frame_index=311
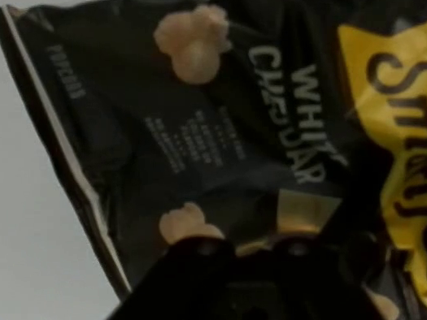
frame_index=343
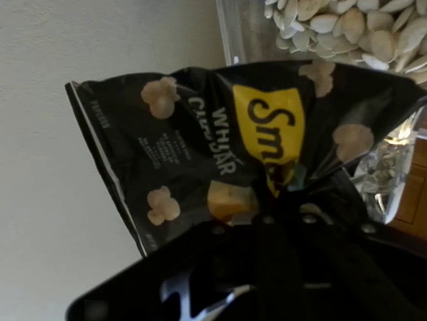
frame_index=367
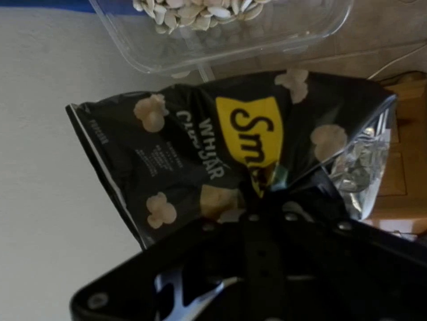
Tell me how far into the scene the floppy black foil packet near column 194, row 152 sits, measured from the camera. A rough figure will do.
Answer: 0.15 m
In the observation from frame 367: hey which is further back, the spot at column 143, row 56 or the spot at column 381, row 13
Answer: The spot at column 381, row 13
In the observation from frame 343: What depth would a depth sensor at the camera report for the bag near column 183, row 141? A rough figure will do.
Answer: 0.15 m
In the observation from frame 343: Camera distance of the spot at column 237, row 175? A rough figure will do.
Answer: 0.15 m
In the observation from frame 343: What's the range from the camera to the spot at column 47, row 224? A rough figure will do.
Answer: 0.74 m
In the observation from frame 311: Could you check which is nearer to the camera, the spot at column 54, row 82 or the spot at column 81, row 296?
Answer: The spot at column 54, row 82
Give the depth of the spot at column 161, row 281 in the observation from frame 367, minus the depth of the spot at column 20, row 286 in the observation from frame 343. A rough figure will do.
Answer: -0.65 m
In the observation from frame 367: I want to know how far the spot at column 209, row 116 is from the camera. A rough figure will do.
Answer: 0.15 m
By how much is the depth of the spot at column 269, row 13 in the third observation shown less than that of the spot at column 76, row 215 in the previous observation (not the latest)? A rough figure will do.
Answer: 0.53 m
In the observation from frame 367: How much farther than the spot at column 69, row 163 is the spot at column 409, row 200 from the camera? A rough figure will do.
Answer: 0.20 m
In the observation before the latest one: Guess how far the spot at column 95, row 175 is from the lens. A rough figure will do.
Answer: 0.81 m
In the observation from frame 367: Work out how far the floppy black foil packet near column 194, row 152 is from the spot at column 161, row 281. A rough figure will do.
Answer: 0.07 m
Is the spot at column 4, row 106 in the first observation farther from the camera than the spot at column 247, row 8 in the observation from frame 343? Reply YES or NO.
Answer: YES
